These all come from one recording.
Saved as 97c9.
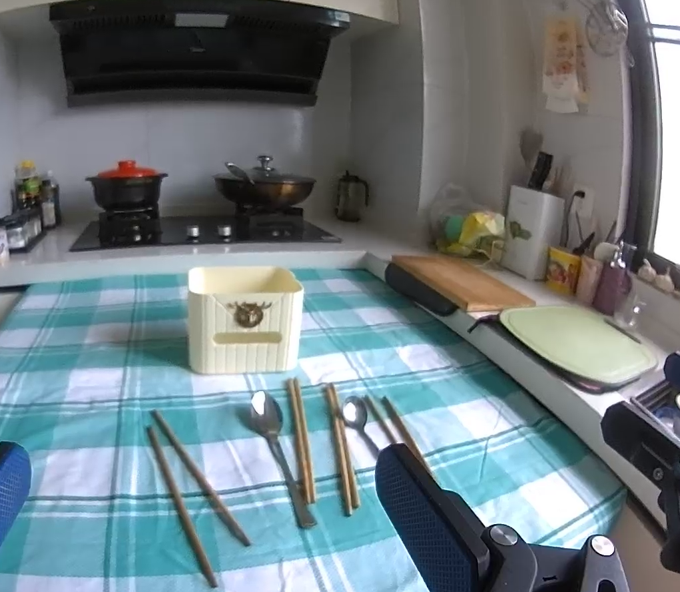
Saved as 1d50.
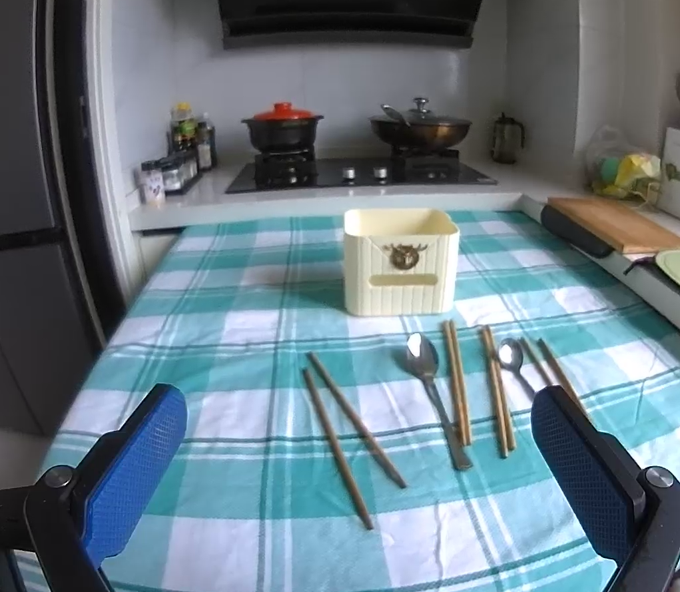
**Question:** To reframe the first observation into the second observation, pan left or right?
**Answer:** Left

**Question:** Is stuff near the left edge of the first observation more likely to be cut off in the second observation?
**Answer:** No

